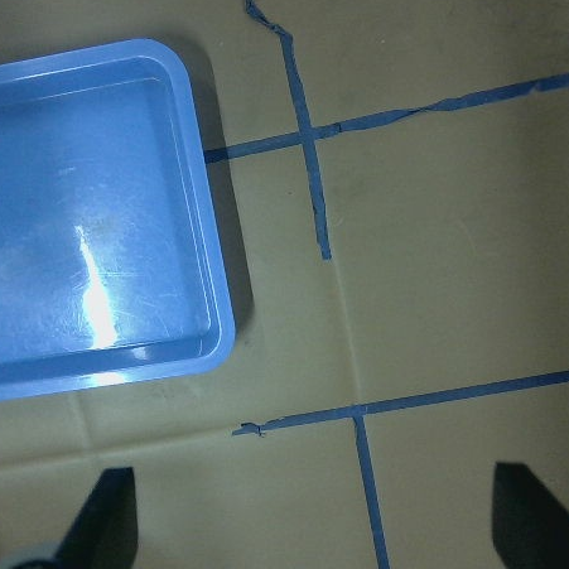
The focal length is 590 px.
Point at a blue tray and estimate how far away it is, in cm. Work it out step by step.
Location: (42, 259)
Opposite edges: (6, 64), (53, 392)
Size in the image = sqrt((53 - 6)^2 + (392 - 64)^2) = 331 px
Physical size ≈ 26.5 cm
Depth = focal length * physical size / size in the image = 590 * 26.5 / 331 = 47.2 cm
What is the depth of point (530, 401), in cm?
50.2
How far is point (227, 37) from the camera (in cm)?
45.7
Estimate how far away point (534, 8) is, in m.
0.438
